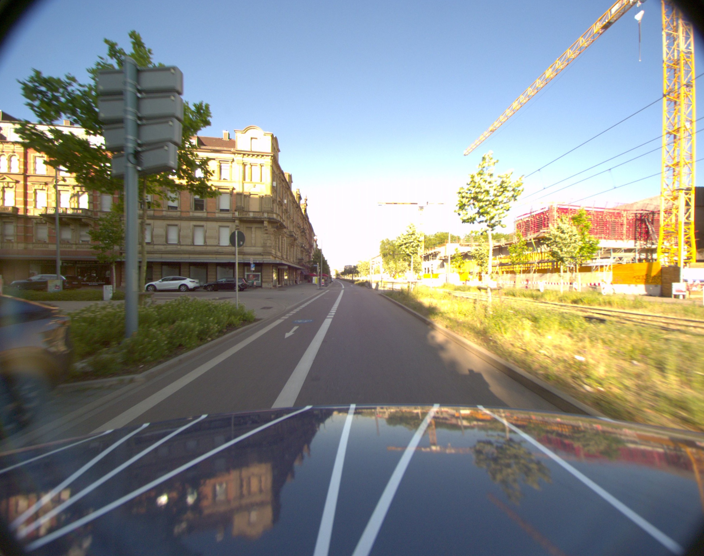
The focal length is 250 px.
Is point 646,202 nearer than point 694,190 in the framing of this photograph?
No

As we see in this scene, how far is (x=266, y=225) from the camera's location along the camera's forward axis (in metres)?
28.9

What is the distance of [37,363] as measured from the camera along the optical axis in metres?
2.72

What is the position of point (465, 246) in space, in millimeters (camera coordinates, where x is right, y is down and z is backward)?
(32142, -9823, -70537)

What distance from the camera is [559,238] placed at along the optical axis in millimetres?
17497

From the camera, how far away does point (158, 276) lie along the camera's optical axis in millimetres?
28329

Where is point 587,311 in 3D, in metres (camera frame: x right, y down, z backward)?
(11.75, 1.53, -12.44)

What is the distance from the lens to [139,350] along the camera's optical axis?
4412 millimetres

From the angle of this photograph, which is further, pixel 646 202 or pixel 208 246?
pixel 646 202

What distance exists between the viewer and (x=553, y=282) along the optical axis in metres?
29.1

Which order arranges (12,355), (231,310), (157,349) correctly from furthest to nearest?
(231,310) → (157,349) → (12,355)

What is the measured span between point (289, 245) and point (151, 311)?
3791 cm

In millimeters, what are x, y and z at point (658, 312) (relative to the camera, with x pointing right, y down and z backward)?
(13383, 1397, -10852)

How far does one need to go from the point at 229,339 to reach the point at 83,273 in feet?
132

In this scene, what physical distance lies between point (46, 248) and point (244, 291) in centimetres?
2188

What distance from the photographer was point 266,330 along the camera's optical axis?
802cm

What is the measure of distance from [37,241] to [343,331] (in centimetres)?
3932

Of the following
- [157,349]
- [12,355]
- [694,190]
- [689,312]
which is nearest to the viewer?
[12,355]

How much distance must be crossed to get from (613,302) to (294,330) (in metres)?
15.5

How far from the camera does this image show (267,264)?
1174 inches

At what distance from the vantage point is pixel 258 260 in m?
29.9

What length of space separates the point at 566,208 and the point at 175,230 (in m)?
52.2

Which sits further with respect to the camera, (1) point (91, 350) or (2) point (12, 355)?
(1) point (91, 350)
